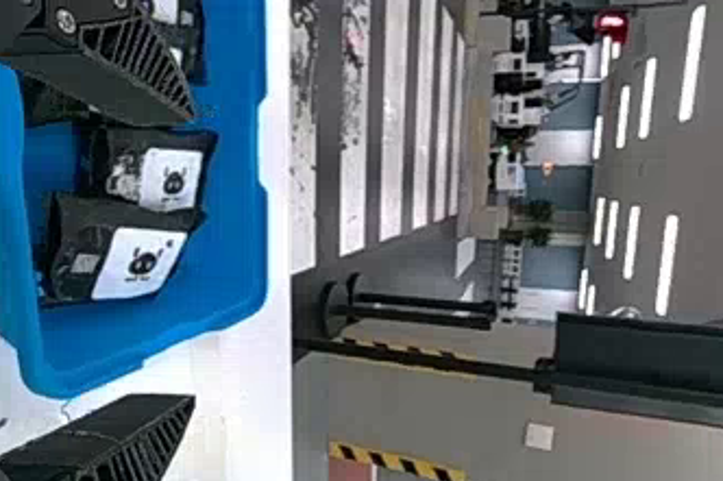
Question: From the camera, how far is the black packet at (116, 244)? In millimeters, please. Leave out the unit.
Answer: 324

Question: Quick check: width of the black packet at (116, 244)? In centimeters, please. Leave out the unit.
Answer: 9.8

